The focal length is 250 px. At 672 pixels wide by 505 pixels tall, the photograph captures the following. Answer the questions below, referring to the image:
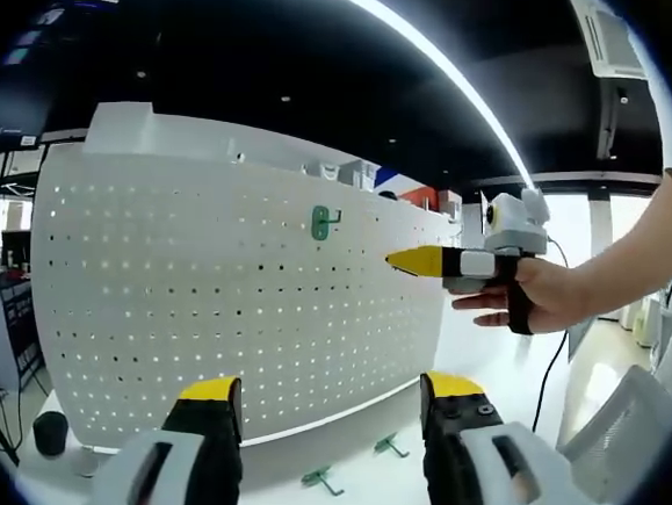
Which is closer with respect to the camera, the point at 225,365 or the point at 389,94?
the point at 225,365

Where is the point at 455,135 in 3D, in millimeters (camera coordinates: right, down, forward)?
(1704, -1681, 2917)

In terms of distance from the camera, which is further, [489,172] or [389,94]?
[489,172]

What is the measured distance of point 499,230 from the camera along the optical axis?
0.715 ft

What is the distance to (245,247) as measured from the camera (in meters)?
0.260

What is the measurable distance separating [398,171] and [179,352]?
14.347 feet

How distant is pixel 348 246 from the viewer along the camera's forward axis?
34.7 cm

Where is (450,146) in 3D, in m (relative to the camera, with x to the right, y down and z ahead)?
(1.768, -1.636, 3.238)

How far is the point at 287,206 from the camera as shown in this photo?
11.34 inches

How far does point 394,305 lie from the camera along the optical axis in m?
0.414

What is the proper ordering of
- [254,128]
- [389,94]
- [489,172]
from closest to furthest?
[389,94], [254,128], [489,172]

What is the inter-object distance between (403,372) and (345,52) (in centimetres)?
241.6

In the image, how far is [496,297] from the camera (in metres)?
0.252

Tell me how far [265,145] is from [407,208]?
108.83 inches

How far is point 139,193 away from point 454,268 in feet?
1.025

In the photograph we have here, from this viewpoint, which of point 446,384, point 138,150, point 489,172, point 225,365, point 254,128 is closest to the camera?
point 446,384

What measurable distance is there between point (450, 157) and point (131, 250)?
425.3 centimetres

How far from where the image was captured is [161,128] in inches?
77.43

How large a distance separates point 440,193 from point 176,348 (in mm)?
5283

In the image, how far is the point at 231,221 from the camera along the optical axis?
0.248m

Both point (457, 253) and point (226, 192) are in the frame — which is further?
point (226, 192)

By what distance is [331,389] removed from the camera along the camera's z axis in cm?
33.9

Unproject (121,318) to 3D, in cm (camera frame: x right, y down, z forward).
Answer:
(-22.1, 6.5, 17.4)
